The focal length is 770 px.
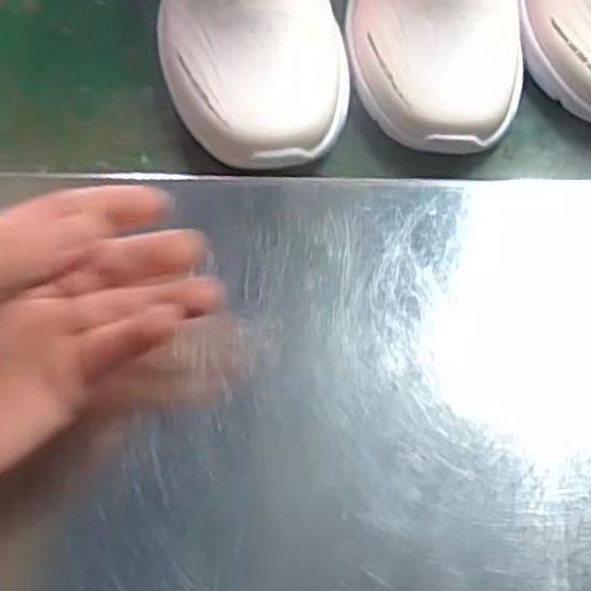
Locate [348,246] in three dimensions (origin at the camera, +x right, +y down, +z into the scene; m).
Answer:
(0.026, -0.024, 0.367)

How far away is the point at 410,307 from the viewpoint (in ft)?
1.16

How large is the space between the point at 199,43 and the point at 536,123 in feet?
0.62

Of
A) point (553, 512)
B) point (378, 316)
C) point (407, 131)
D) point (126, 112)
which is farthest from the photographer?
point (126, 112)

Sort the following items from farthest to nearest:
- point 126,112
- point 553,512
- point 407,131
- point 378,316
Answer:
point 126,112 → point 407,131 → point 378,316 → point 553,512

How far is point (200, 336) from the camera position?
1.173 ft

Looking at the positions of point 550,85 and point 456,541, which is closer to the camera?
point 456,541

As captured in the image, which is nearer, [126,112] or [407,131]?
[407,131]

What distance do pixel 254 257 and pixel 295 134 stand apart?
7.1 cm

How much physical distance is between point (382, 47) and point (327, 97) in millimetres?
41

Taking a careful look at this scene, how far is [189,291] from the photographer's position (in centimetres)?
30.6

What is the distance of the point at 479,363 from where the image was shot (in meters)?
0.34

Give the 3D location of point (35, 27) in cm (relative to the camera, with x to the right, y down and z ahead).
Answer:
(-14.7, -15.6, 46.5)

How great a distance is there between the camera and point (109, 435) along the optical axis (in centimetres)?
34.5

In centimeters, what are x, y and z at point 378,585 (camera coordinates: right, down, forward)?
(3.5, 11.8, 31.5)

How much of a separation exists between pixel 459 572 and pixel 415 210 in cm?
16.7

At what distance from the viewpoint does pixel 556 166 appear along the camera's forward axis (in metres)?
0.41

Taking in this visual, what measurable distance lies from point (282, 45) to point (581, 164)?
0.18 metres

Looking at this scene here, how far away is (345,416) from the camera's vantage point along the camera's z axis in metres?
0.34

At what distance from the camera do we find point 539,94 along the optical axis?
1.392 ft

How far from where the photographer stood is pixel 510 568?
31.0 centimetres

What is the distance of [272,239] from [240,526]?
0.428ft

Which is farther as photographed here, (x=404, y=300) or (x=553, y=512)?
(x=404, y=300)
